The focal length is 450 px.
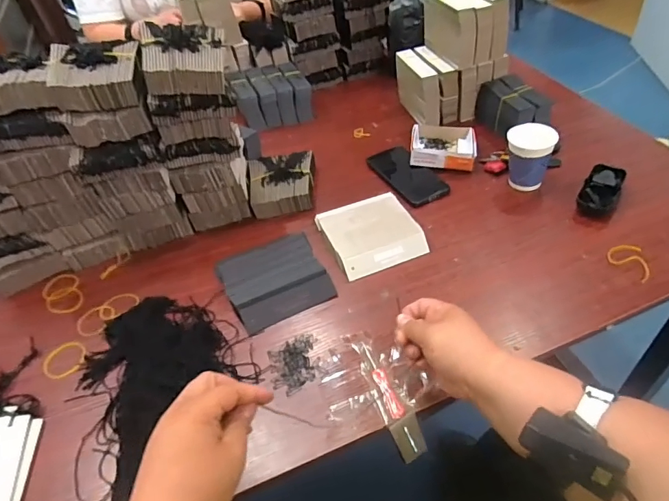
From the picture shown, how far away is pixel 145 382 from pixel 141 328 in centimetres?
7.8

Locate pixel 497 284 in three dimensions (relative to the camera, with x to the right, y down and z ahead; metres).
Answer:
(0.231, 0.048, 0.609)

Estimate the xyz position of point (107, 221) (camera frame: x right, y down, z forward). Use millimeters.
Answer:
(-328, -40, 717)

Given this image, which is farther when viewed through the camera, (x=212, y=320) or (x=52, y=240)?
(x=52, y=240)

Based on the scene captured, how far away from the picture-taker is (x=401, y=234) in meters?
0.656

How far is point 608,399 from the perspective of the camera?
340 mm

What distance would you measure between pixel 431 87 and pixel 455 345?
593mm

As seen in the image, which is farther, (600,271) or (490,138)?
(490,138)

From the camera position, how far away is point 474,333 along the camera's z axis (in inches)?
16.01

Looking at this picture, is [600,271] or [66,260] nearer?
[600,271]

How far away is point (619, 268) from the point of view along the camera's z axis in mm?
587

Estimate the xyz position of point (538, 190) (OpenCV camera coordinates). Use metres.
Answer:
(0.343, -0.100, 0.723)

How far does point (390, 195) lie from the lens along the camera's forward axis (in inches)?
28.28

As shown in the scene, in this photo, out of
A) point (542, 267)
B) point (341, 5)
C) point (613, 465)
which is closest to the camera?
point (613, 465)

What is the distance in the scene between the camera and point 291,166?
0.800 meters

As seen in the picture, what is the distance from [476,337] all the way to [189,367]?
34.4 centimetres

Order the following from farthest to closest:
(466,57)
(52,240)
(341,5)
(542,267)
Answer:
(341,5), (466,57), (52,240), (542,267)

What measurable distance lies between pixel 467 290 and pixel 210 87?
17.00 inches

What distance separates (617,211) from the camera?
0.665 m

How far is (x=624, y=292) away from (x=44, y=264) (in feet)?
2.684

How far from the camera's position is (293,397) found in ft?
1.723

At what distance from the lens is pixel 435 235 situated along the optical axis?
67.7cm

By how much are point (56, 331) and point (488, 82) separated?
82.1cm
